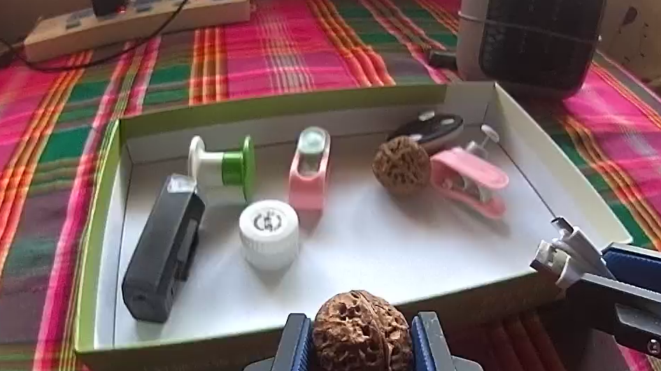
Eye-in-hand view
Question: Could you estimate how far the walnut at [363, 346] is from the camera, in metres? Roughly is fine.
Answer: Its depth is about 0.11 m.

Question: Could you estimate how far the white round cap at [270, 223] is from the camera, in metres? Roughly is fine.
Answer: Its depth is about 0.19 m.

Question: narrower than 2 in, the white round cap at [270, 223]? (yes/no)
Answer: Yes

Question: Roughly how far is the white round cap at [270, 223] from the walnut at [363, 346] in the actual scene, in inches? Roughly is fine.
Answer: Roughly 4 in in a straight line.

